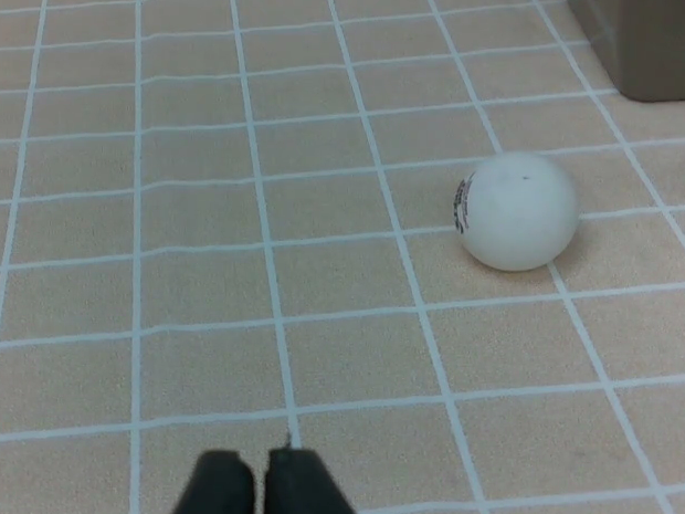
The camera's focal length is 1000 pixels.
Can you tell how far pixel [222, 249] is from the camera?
36.0 cm
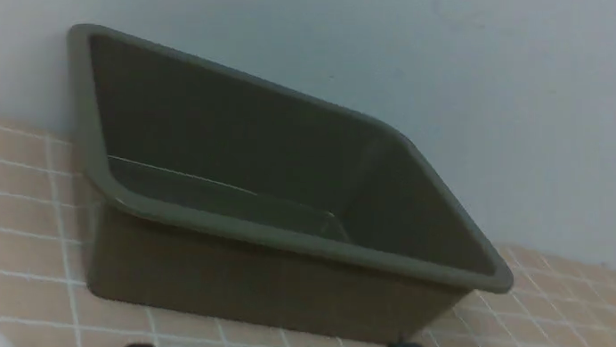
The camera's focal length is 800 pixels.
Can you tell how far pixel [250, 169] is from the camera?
66.3 cm
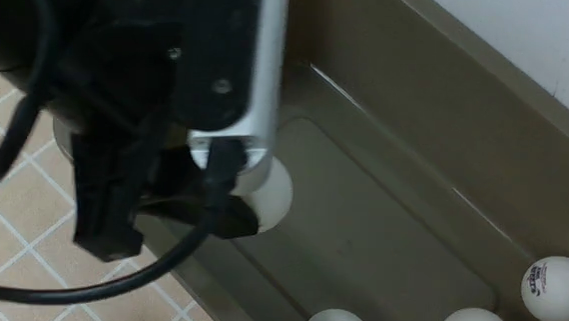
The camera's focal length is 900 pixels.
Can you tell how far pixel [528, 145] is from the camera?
53.8 cm
